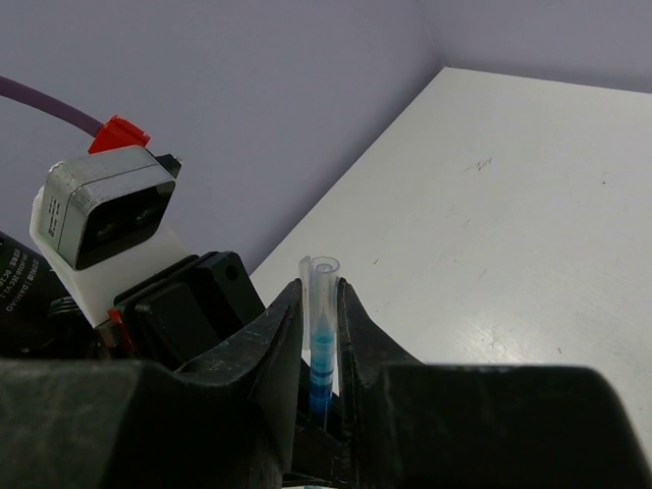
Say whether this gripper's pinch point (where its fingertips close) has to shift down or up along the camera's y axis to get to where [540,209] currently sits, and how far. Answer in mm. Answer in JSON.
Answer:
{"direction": "up", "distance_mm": 61}

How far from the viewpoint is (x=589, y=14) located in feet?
1.648

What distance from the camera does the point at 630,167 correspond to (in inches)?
18.37

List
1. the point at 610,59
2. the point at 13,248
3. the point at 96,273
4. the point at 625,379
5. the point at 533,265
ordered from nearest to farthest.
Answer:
the point at 96,273, the point at 13,248, the point at 625,379, the point at 533,265, the point at 610,59

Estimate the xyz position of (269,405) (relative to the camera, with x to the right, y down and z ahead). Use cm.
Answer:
(-1.2, 2.9, 7.1)

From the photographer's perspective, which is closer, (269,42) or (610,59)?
(610,59)

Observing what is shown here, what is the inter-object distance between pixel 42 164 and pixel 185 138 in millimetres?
201

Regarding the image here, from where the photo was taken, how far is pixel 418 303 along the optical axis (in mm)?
532

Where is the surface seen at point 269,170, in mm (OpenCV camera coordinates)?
(-118, -131, 732)

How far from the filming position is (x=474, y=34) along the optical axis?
0.683 metres

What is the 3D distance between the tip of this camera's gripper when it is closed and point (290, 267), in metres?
0.579

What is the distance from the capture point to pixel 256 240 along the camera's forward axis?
778 millimetres

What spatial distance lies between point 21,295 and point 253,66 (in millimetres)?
550

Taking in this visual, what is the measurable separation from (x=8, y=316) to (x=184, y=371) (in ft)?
0.564

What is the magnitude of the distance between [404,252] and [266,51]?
0.391 meters

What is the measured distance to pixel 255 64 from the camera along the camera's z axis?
64.5 centimetres

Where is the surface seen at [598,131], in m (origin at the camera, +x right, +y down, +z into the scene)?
(0.345, -0.144, 0.517)

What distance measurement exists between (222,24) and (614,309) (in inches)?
24.86

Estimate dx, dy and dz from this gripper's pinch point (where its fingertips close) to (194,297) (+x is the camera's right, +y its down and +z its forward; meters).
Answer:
(-0.056, 0.006, 0.027)

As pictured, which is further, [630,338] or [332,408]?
[630,338]

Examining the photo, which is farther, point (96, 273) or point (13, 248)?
point (13, 248)

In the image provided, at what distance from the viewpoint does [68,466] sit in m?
0.030

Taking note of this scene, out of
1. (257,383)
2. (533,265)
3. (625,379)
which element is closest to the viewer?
(257,383)

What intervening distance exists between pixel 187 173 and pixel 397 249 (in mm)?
365

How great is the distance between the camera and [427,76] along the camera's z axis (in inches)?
32.08

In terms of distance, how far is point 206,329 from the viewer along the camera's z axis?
0.175 metres

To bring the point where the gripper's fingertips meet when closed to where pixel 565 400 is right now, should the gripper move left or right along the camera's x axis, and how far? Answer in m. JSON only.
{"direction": "right", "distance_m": 0.024}
